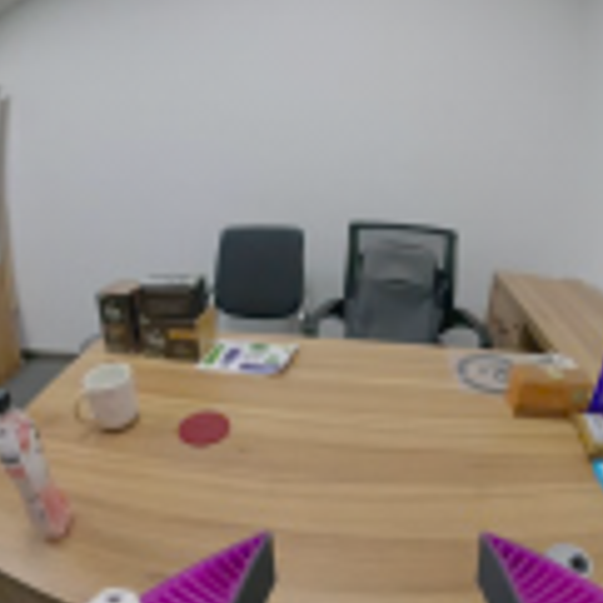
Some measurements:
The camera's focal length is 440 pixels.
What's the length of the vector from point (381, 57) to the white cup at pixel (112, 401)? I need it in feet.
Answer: 5.9 feet
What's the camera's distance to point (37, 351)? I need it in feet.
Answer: 8.4 feet
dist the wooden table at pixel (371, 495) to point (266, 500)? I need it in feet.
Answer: 0.5 feet
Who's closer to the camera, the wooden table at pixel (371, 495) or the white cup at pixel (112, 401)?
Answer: the wooden table
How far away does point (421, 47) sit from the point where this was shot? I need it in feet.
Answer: 5.6 feet
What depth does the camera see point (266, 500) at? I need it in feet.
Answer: 1.8 feet
